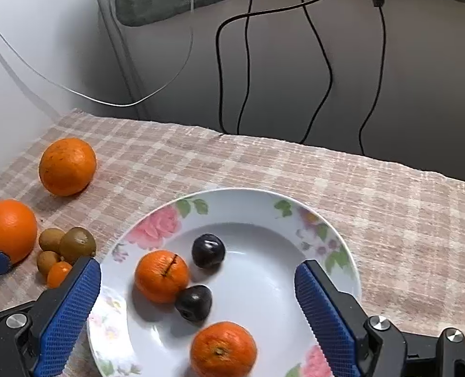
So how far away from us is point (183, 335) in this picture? Point (183, 335) sits about 180 millimetres away.
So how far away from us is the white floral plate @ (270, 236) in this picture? The white floral plate @ (270, 236) sits about 216 millimetres away.
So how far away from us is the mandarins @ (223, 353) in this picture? The mandarins @ (223, 353) sits about 140 millimetres away.
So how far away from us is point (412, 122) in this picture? Point (412, 122) sits about 355 millimetres away.
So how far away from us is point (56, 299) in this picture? Point (56, 299) sits about 75 millimetres away.
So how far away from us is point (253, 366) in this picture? Point (253, 366) sits about 146 millimetres away.
